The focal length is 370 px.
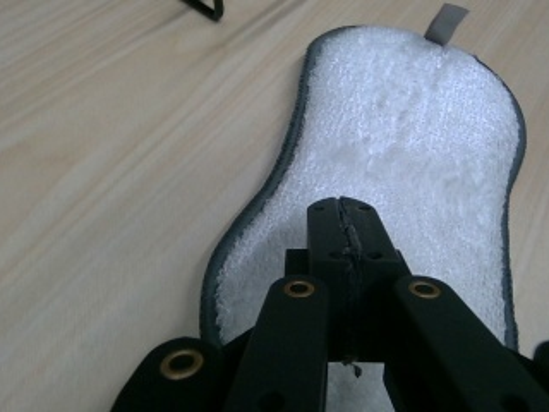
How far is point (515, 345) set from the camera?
4.05 inches

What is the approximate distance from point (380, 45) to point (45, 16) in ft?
0.489

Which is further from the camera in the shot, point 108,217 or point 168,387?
point 108,217

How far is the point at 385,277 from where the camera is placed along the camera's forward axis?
0.250 feet

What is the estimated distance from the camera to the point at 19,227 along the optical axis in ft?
0.429

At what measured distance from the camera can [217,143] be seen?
149 millimetres

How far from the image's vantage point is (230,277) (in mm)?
105

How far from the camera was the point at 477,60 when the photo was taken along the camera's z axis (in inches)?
6.87

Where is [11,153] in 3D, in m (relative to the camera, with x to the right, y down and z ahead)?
(-0.095, -0.019, 0.142)

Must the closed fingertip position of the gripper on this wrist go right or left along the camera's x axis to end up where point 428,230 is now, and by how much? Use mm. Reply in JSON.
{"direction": "right", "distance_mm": 33}

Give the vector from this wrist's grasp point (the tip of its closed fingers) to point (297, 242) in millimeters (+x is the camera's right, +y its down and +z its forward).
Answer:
(-12, 4, 3)

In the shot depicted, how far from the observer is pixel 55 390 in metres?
0.111

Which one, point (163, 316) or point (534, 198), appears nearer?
point (163, 316)

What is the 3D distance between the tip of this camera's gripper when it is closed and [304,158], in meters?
0.036

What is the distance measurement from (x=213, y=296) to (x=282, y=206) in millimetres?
36

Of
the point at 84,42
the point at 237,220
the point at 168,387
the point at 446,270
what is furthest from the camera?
the point at 84,42

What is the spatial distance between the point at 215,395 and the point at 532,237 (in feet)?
0.464

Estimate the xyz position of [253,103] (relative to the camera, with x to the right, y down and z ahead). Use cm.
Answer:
(-0.9, -4.3, 15.8)

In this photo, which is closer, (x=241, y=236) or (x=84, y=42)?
(x=241, y=236)

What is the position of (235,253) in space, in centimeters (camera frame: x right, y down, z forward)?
(-1.1, 1.4, 11.1)

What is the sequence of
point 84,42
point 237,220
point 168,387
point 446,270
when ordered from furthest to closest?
point 84,42
point 237,220
point 446,270
point 168,387

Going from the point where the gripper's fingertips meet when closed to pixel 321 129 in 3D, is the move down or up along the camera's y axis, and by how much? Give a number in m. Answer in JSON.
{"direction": "up", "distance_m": 0.037}

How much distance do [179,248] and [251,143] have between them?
0.163ft

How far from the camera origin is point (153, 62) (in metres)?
0.164

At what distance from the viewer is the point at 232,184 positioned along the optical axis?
0.465 feet

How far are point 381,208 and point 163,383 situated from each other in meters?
0.094
